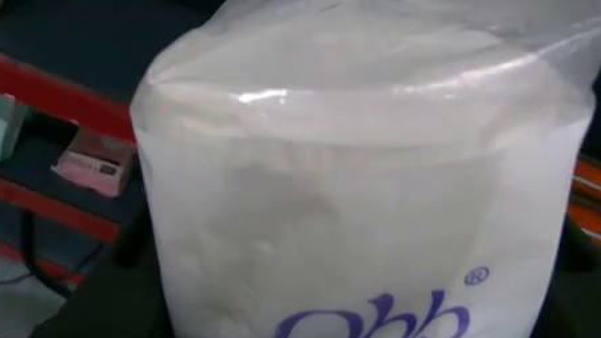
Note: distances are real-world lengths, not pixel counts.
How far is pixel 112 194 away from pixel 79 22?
1.282 feet

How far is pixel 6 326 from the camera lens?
3.689ft

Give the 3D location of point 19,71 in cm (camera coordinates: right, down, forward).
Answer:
(-26.7, -9.2, 41.7)

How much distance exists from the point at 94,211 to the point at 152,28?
42.4cm

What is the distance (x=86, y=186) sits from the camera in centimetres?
77.2

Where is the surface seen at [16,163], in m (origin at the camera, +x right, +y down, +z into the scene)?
(-0.497, -0.009, 0.776)

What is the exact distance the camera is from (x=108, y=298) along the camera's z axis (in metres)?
0.082

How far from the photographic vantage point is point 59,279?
1083 millimetres

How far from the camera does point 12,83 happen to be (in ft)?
1.400

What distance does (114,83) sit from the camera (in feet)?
1.369

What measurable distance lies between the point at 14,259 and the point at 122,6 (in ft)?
3.273

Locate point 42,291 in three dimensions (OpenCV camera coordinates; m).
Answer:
(-0.665, 0.316, 1.153)

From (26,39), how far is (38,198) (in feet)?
1.392

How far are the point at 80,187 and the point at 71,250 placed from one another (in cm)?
37.9

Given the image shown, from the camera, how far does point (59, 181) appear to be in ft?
2.537

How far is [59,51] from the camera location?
425 millimetres

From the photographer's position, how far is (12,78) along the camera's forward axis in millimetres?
423
